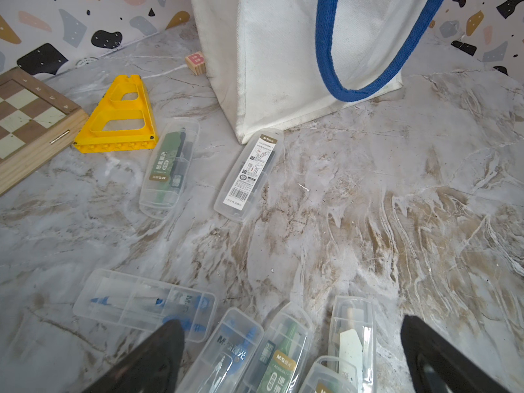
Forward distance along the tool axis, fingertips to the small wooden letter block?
35.9 centimeters

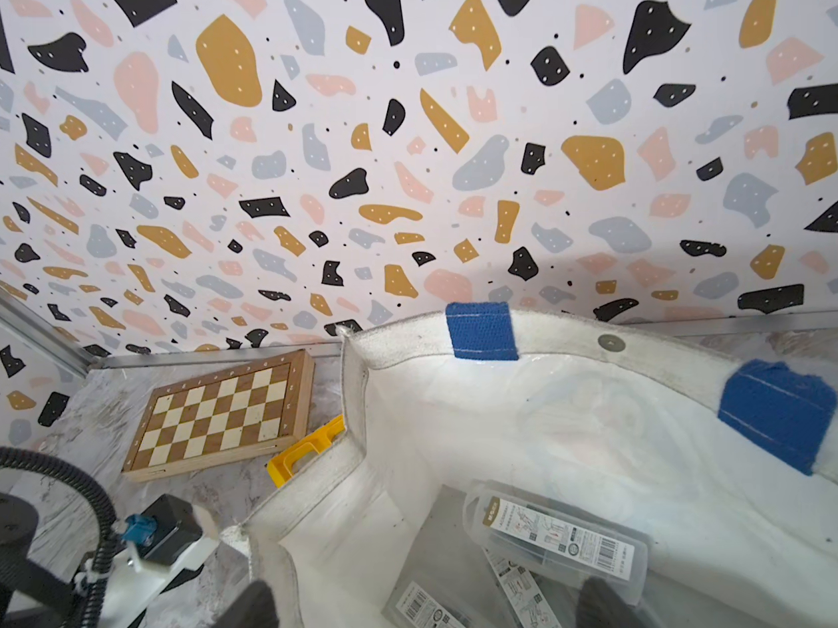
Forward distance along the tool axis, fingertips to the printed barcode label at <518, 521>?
19.6 centimeters

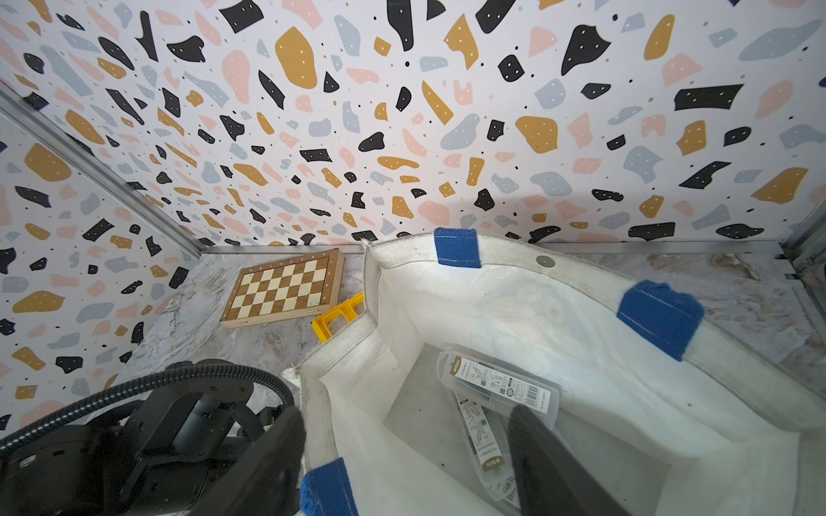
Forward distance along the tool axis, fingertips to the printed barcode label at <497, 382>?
17.7 centimeters

